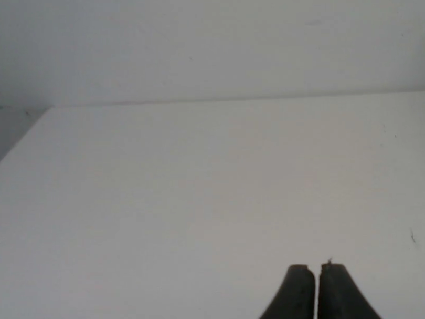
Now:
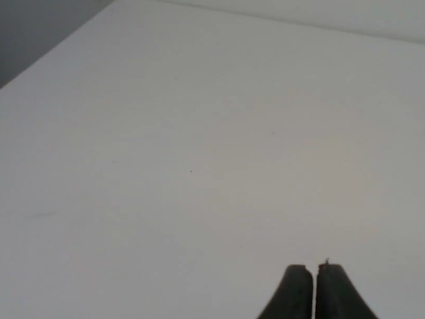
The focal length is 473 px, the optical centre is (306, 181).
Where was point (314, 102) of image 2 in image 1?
[246, 173]
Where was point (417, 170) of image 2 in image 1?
[355, 218]
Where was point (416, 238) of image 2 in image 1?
[362, 287]
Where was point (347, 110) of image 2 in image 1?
[279, 174]
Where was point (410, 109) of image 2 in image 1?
[339, 159]
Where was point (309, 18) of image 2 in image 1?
[232, 92]
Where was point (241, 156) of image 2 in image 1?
[181, 243]
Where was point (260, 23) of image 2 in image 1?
[185, 106]
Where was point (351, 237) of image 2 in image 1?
hidden
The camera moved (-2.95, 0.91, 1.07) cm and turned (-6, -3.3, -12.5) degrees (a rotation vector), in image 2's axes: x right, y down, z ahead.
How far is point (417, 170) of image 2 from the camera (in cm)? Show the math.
Same point in image 1: (355, 218)
Lens distortion: small
Without the rotation = (355, 218) rotated by (6, 3.3, 12.5) degrees = (378, 182)
Shift in x = 378 − 417 = -39 px
Pixels from centre = 378 − 306 = 72 px
Depth = (focal length × move right − pixels from centre × move ahead) / shift = (473 × (-2.95) − 72 × 1.07) / (-39) = (-1395.35 − 77.04) / (-39) = -1472.39 / (-39) = 37.8 cm
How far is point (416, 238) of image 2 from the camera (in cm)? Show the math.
Same point in image 1: (362, 287)
Lens distortion: small
Without the rotation = (362, 287) rotated by (6, 3.3, 12.5) degrees = (370, 249)
Shift in x = 370 − 416 = -46 px
Pixels from centre = 370 − 306 = 64 px
Depth = (focal length × move right − pixels from centre × move ahead) / shift = (473 × (-2.95) − 64 × 1.07) / (-46) = (-1395.35 − 68.48) / (-46) = -1463.83 / (-46) = 31.8 cm
